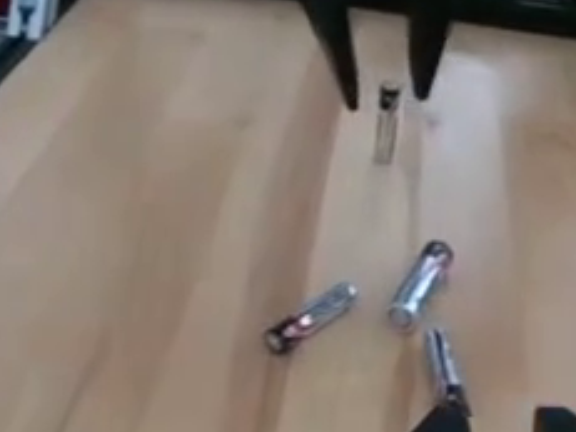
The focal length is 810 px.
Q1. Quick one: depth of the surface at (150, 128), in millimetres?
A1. Its depth is about 442 millimetres.

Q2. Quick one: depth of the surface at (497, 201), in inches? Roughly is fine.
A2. 16 inches.

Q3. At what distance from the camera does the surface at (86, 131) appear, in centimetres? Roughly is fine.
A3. Approximately 44 centimetres.

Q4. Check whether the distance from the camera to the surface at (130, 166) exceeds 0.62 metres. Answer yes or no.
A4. no

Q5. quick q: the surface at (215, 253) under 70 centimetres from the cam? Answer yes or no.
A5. yes

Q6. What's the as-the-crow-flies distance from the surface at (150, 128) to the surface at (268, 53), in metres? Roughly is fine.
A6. Close to 0.11 metres.

